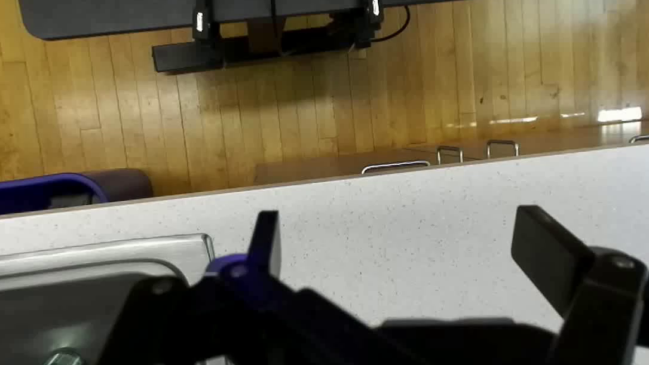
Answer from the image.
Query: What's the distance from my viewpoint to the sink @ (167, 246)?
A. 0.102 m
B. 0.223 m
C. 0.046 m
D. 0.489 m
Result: D. 0.489 m
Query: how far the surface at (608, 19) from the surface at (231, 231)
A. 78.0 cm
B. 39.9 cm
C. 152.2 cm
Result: C. 152.2 cm
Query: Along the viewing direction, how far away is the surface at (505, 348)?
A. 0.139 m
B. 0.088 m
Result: B. 0.088 m
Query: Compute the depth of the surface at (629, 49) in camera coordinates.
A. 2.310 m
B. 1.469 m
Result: B. 1.469 m
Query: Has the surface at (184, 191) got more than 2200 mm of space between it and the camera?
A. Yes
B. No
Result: B. No
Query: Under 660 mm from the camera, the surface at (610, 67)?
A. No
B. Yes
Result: A. No
